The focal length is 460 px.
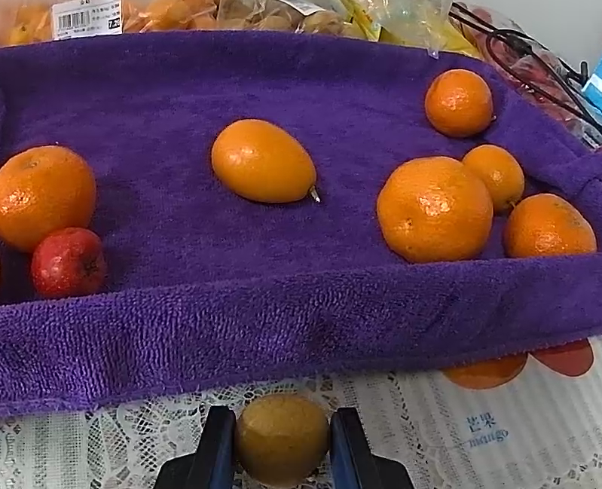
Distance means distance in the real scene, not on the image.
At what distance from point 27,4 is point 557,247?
0.36 meters

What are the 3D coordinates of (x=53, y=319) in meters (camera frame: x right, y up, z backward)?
(-0.059, -0.017, -0.098)

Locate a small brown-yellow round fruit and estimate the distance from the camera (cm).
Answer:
(282,438), 10.4 cm

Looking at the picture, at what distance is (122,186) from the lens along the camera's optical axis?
186 millimetres

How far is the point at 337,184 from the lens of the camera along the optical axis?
0.21 meters

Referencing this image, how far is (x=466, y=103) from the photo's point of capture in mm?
253

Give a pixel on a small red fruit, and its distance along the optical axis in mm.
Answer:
(69, 263), 126 mm

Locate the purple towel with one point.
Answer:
[215,323]

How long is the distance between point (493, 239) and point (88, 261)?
16.8 cm

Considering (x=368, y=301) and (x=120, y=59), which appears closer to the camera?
(x=368, y=301)

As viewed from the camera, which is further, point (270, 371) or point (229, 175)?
point (229, 175)

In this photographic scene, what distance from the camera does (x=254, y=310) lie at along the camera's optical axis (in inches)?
4.45

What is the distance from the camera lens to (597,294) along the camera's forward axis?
0.530 ft

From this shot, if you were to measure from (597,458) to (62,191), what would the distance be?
0.21 meters

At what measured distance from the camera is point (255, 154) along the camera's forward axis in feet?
0.57

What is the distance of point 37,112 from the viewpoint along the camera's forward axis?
221 mm

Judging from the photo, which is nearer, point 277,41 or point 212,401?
point 212,401

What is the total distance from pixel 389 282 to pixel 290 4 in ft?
0.89

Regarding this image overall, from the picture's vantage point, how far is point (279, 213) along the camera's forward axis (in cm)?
18.8

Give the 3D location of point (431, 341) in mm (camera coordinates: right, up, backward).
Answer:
(41, -29, -138)
